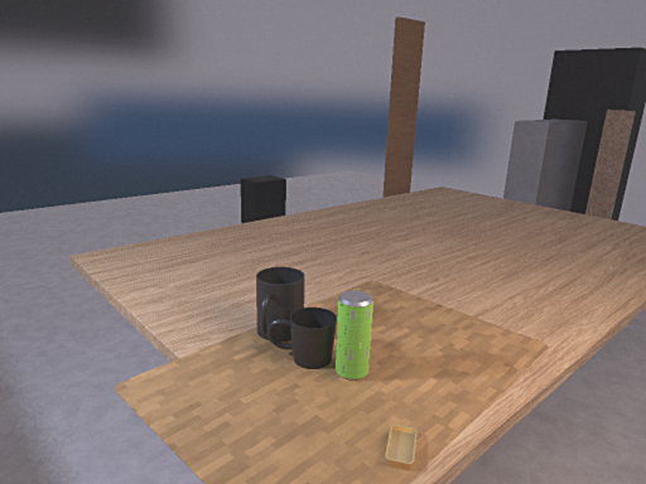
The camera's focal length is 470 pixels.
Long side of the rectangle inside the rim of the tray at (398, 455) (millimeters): 62
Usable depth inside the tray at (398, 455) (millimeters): 8
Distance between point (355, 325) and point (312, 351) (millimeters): 93
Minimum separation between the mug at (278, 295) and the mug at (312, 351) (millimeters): 11
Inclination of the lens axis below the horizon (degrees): 18
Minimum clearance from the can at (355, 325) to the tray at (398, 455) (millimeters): 117
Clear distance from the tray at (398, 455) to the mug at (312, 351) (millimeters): 171
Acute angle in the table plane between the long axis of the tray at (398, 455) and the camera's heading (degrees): 15
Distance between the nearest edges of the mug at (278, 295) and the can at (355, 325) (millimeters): 113
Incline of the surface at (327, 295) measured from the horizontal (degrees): 1
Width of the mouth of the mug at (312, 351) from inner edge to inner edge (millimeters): 75
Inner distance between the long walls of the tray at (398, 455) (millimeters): 31
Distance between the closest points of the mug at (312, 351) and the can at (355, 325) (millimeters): 9
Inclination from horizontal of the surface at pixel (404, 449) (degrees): 0
